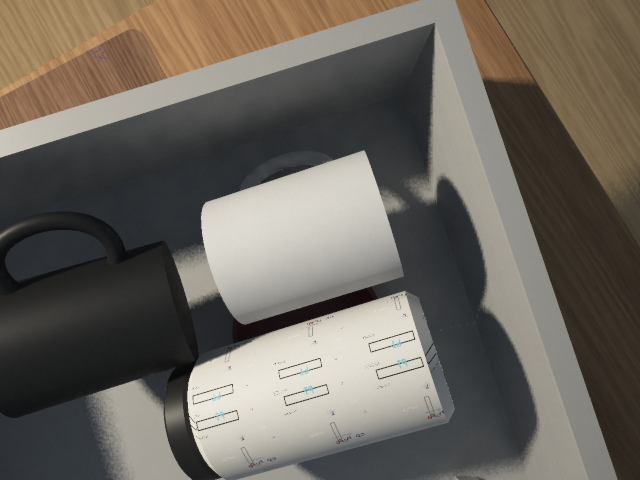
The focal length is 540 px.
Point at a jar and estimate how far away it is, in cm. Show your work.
Location: (307, 391)
Endpoints: (167, 436), (436, 353)
Size in pixels = √((436 − 167)² + (436 − 353)²) = 282 px
Real size ≈ 15.1 cm
Distance from the camera = focal length × real size ÷ size in pixels = 540 × 15.1 ÷ 282 = 28.9 cm
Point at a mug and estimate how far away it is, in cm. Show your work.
Location: (299, 235)
Endpoints: (207, 256), (382, 203)
Size in pixels = √((382 − 207)² + (256 − 203)²) = 183 px
Real size ≈ 9.8 cm
Distance from the camera = focal length × real size ÷ size in pixels = 540 × 9.8 ÷ 183 = 28.9 cm
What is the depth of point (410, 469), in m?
0.383
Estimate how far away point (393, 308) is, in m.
0.291
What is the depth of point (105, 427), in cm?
38.4
